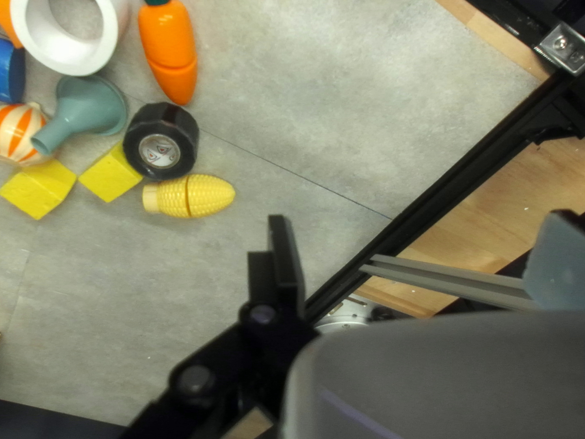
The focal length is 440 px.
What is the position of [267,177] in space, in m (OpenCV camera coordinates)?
(-0.022, -0.037, 0.386)

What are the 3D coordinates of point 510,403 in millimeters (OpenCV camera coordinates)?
(33, 28, 69)

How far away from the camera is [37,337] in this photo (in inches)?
21.56

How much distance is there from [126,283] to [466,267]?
0.37 meters

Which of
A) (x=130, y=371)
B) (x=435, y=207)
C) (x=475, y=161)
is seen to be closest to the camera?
(x=475, y=161)

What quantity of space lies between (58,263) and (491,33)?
446 mm

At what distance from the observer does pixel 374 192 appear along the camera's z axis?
40.4 cm

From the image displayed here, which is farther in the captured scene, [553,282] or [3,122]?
[3,122]

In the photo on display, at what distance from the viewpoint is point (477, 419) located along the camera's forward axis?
0.07 m

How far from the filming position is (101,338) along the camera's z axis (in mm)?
552

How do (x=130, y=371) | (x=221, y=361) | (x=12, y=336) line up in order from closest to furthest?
(x=221, y=361) < (x=12, y=336) < (x=130, y=371)

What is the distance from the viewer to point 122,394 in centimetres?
66.0

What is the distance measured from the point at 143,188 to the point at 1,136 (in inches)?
4.79

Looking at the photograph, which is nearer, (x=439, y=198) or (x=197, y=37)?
(x=197, y=37)

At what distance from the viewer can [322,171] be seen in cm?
38.5

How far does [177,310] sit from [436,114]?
1.163ft

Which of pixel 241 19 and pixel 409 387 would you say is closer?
pixel 409 387

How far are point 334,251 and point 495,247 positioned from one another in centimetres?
15.7

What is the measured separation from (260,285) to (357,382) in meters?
0.05

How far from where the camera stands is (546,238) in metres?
0.15

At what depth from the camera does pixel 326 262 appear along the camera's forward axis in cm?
46.7

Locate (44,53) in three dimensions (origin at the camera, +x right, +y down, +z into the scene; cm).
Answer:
(-15.6, -10.5, 26.3)

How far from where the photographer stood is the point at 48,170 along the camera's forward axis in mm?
351
